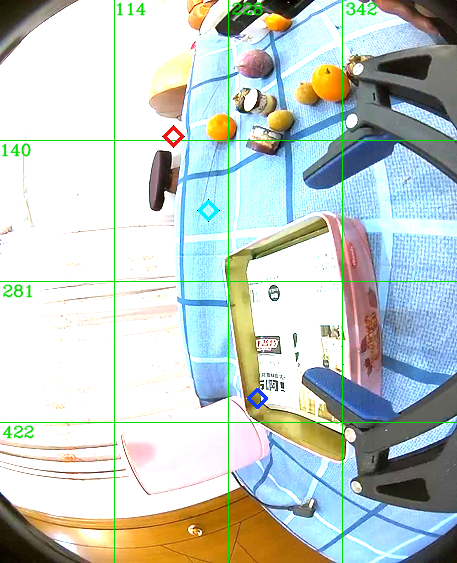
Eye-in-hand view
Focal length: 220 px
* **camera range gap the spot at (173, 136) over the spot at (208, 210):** 66 inches
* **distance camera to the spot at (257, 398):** 10 inches
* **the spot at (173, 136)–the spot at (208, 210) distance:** 94 inches
